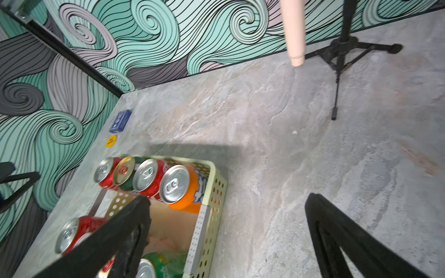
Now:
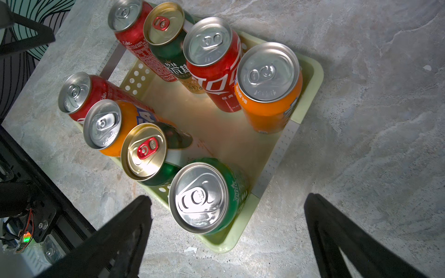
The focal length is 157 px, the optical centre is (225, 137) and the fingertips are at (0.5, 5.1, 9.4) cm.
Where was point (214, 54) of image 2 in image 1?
[149, 180]
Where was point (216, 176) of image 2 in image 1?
[150, 267]
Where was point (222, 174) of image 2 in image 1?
[153, 264]
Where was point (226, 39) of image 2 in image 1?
[155, 169]
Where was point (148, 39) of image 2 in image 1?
[116, 181]
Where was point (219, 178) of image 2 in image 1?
[151, 267]
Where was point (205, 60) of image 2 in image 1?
[145, 186]
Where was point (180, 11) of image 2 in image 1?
[133, 159]
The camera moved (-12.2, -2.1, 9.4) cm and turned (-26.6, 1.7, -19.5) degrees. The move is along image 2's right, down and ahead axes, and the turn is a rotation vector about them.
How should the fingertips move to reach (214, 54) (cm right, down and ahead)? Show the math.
Match in image 1: (149, 180)
Lens distortion: small
Corrected for the turn = (149, 180) rotated by (26.6, -1.7, 19.5) degrees = (144, 77)
Disparity in x = 144 - 214 = -70 px
Pixels from centre = 144 - 225 = -81 px
Depth = (focal length * move right - pixels from centre * move ahead) / disparity = (157 * (-12.2) - (-81) * 9.4) / (-70) = (-1915.4 - (-761.4)) / (-70) = -1154 / (-70) = 16.5 cm
Right of the camera: about -1.1 cm
Down from the camera: about -8.2 cm
Offset = (right, down, depth) - fingertips = (-1.1, -8.2, 16.5) - (0.5, 5.1, 9.4) = (-1.6, -13.3, 7.1) cm
Between the fingers? no
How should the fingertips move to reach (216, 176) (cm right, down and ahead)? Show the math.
Match in image 1: (150, 267)
Lens distortion: small
Corrected for the turn = (150, 267) rotated by (26.6, -1.7, 19.5) degrees = (137, 150)
Disparity in x = 137 - 216 = -79 px
Pixels from centre = 137 - 225 = -88 px
Depth = (focal length * move right - pixels from centre * move ahead) / disparity = (157 * (-12.2) - (-88) * 9.4) / (-79) = (-1915.4 - (-827.2)) / (-79) = -1088.2 / (-79) = 13.8 cm
Right of the camera: about -0.7 cm
Down from the camera: about 3.2 cm
Offset = (right, down, depth) - fingertips = (-0.7, 3.2, 13.8) - (0.5, 5.1, 9.4) = (-1.2, -1.9, 4.4) cm
Between the fingers? no
